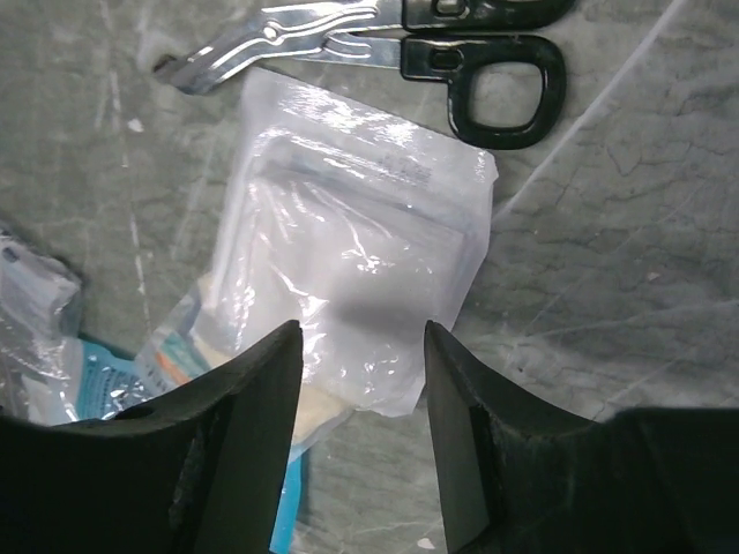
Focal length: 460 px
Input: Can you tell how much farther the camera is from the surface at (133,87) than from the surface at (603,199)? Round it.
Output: by 4 cm
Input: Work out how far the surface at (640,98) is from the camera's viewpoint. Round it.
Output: Approximately 12 cm.
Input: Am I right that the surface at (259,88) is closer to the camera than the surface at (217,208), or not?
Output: Yep.
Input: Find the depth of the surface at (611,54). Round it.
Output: It's about 12 cm away.
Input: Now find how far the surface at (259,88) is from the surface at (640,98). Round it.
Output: The distance is about 12 cm.
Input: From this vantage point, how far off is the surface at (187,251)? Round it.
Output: It's roughly 21 cm from the lens.
